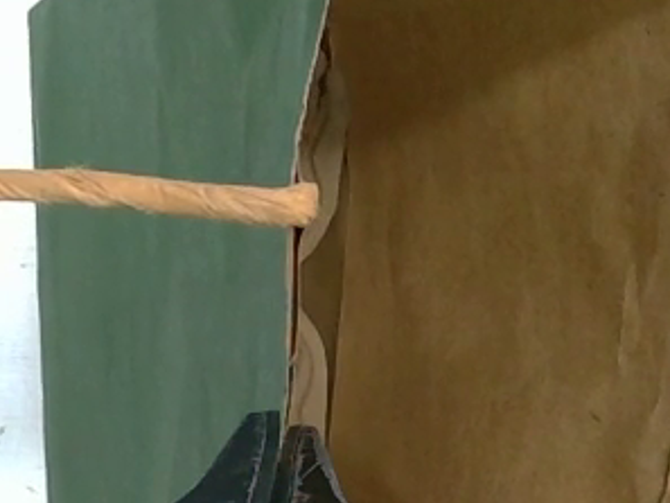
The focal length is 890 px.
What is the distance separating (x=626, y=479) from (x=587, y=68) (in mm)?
115

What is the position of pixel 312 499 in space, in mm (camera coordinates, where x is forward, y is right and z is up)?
(103, -3, -30)

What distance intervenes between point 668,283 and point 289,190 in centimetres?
14.3

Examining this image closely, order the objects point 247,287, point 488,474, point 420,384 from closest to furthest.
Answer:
point 247,287 < point 488,474 < point 420,384

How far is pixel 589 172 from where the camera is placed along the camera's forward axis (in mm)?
260

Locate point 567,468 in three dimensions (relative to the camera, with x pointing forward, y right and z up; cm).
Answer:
(26.3, 7.0, -6.5)

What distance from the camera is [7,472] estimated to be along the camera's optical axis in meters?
0.41

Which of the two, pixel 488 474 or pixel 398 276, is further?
pixel 398 276

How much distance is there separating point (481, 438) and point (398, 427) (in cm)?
4.0

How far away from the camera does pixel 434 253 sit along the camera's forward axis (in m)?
0.32

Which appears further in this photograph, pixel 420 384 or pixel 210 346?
pixel 420 384

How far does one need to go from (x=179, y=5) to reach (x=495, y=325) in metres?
0.15

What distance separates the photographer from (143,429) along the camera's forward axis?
207 mm

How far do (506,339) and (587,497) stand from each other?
0.06 metres

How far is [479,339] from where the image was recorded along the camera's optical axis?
297mm

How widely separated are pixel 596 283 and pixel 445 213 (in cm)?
6.6

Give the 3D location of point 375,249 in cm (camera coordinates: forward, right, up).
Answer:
(34.1, 1.5, 0.0)

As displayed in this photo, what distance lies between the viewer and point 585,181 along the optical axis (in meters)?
0.26

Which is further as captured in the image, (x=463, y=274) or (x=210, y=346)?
(x=463, y=274)

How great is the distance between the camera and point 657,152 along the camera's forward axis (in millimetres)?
240

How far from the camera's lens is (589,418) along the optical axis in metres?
0.26

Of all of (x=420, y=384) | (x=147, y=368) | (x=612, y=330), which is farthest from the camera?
(x=420, y=384)

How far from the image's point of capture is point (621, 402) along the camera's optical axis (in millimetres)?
251
